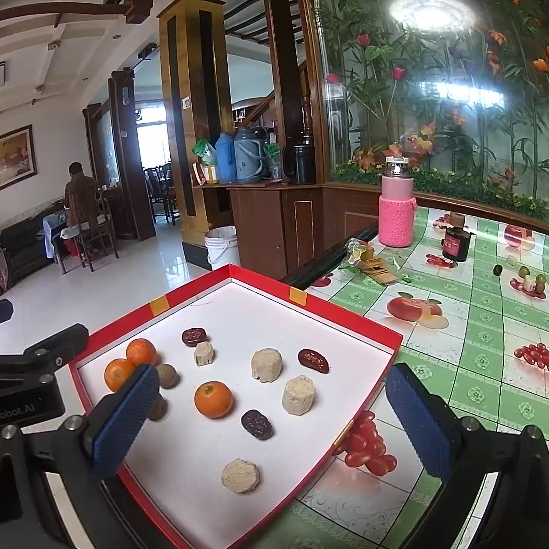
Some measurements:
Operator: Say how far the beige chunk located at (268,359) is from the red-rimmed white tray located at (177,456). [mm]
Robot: approx. 115 millimeters
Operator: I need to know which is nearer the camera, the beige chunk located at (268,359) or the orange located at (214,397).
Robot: the orange
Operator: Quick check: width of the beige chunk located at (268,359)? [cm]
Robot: approx. 2.7 centimeters
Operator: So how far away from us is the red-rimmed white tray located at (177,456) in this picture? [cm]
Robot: approx. 17.1 centimeters
